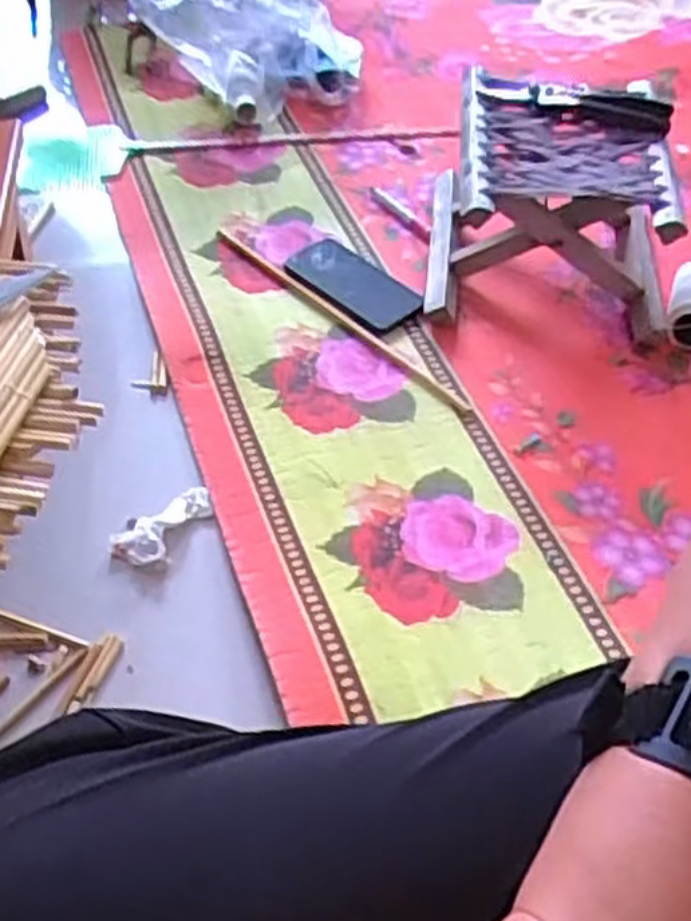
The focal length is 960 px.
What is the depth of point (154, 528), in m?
0.862
